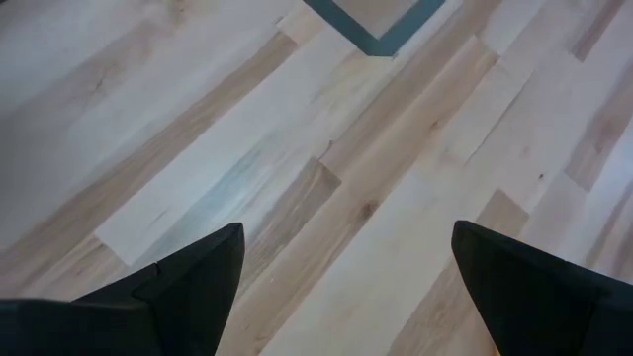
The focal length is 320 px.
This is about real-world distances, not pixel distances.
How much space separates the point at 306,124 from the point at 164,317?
0.285 m

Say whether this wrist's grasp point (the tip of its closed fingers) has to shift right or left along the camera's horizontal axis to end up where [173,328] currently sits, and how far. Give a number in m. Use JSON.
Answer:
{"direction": "left", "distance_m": 0.040}

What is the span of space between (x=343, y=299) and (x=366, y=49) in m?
0.273

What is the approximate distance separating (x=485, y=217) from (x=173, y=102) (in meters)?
0.344

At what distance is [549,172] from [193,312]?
0.423 m

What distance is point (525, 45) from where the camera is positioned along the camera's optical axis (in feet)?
1.356

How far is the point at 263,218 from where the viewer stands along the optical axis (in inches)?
11.94

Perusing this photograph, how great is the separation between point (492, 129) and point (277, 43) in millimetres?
265

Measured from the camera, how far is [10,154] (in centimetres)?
27.9

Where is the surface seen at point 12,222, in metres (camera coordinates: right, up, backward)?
(-0.258, -0.035, -0.267)

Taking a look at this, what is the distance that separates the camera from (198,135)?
1.021 ft

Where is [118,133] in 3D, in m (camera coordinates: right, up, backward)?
(-0.189, 0.045, -0.299)

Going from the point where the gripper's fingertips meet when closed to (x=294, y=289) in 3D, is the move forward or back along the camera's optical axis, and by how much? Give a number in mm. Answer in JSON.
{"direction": "forward", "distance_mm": 183}

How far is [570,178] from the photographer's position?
37.4 cm

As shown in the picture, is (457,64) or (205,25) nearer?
(205,25)

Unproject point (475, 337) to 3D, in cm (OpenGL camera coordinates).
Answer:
(15.2, -15.3, -31.0)

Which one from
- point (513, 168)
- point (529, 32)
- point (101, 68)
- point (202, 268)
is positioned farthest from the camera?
point (529, 32)

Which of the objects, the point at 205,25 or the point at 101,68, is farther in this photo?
the point at 205,25

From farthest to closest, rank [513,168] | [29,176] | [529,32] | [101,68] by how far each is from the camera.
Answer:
[529,32], [513,168], [101,68], [29,176]

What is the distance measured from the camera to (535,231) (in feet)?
1.145

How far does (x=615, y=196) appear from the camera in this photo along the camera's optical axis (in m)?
0.379

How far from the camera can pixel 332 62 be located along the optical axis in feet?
1.171

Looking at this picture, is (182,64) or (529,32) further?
(529,32)

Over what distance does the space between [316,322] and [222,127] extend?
207 millimetres

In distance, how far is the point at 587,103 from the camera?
40.7 cm

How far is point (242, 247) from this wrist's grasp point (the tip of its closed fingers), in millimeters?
36

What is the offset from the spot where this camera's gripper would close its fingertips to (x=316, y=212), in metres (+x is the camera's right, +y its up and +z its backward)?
(-0.013, -0.011, -0.204)
